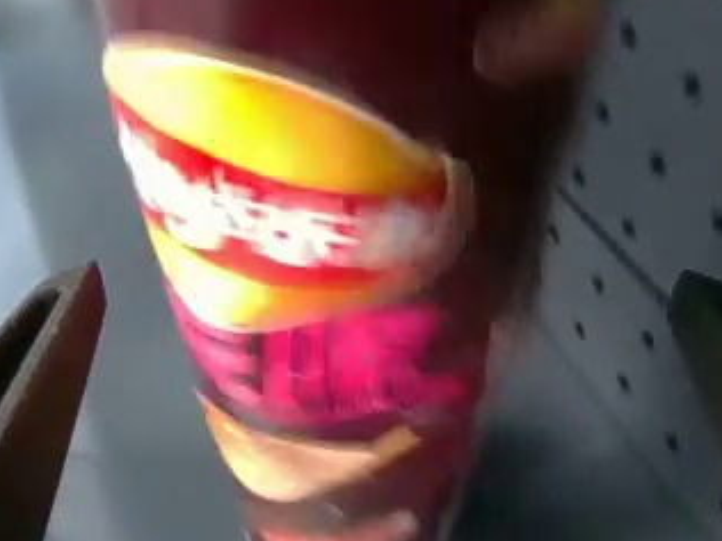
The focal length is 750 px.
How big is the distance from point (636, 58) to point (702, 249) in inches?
2.32

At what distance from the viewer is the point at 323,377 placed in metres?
0.131

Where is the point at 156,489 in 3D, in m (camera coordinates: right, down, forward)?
(-0.071, 0.076, 0.253)

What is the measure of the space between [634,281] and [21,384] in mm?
210

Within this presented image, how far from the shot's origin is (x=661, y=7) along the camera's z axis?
0.205 metres

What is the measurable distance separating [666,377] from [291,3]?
212mm

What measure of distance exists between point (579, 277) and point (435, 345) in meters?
0.163

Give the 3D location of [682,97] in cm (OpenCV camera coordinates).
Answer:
(8.8, -4.7, 21.0)

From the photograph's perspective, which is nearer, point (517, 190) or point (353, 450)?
point (517, 190)

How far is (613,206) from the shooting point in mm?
250

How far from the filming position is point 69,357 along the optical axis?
4.19 inches

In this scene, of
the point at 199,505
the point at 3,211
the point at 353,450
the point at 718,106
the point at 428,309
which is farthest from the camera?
the point at 3,211

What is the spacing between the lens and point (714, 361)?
110mm

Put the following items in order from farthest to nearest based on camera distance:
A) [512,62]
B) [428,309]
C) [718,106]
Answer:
[718,106], [428,309], [512,62]

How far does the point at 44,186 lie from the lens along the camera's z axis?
349 mm

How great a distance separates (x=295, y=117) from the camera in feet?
0.296

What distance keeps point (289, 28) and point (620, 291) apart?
20.5cm

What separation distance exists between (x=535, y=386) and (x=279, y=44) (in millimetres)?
232

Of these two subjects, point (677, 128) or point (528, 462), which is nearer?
point (677, 128)

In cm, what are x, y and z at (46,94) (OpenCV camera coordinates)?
(-16.8, -9.3, 39.7)

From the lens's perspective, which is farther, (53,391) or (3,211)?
(3,211)

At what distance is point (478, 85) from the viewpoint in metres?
0.089

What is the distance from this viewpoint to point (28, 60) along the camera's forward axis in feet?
1.372
